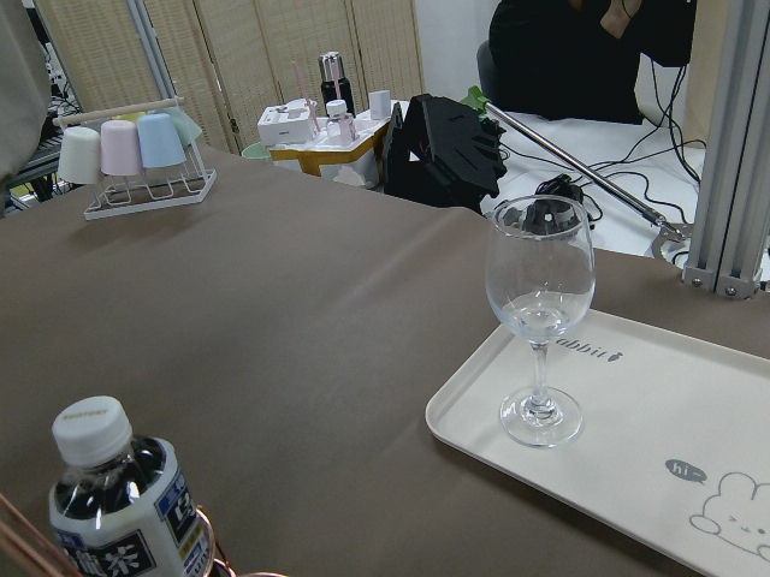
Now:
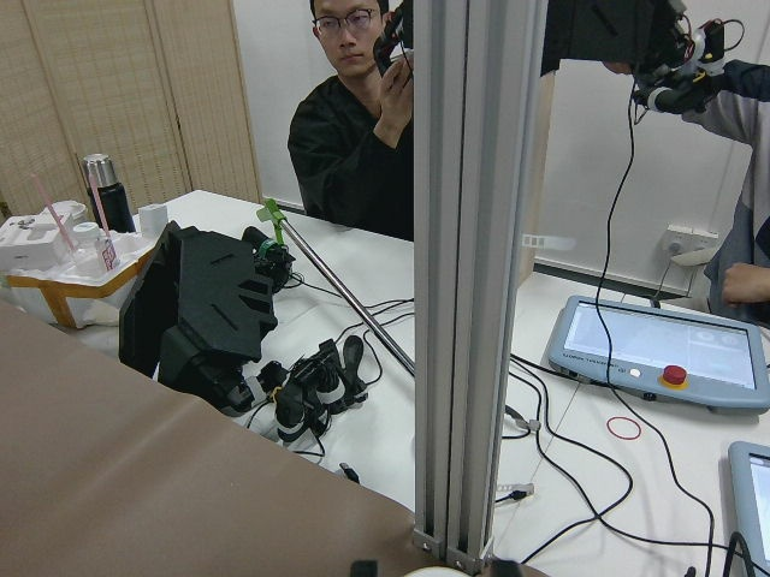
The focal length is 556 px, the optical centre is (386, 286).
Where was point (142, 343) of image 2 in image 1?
[400, 181]
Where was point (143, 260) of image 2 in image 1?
[380, 131]
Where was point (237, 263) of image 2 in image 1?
[468, 122]
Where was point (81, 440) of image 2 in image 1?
[376, 236]
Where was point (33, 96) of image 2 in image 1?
[248, 29]
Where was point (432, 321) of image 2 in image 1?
[741, 39]
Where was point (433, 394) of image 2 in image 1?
[730, 116]
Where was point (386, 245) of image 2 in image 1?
[584, 126]
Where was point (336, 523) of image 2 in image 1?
[608, 273]
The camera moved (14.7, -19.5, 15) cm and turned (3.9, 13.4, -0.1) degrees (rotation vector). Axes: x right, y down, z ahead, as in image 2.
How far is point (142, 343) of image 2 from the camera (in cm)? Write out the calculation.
In image 1: (400, 181)
Lens distortion: small
Without the rotation = (400, 181) rotated by (-3.9, -13.4, 0.1) degrees = (269, 218)
Parallax in x = 269 - 142 = 127 px
Pixels from centre = 269 - 386 = -117 px
Depth = (focal length * move right - pixels from centre * move ahead) / parallax = (556 * 14.7 - (-117) * 15) / 127 = (8173.2 - (-1755)) / 127 = 9928.2 / 127 = 78.2 cm
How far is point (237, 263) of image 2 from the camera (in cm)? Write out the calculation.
In image 1: (468, 122)
Lens distortion: small
Without the rotation = (468, 122) rotated by (-3.9, -13.4, 0.1) degrees = (337, 164)
Parallax in x = 337 - 237 = 100 px
Pixels from centre = 337 - 386 = -49 px
Depth = (focal length * move right - pixels from centre * move ahead) / parallax = (556 * 14.7 - (-49) * 15) / 100 = (8173.2 - (-735)) / 100 = 8908.2 / 100 = 89.1 cm
